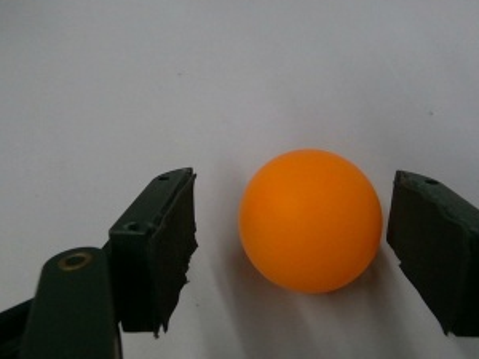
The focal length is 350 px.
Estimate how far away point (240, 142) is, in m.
0.137
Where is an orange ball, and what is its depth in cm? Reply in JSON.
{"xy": [312, 219], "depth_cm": 8.4}
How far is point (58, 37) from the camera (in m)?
0.169
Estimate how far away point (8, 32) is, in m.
0.173
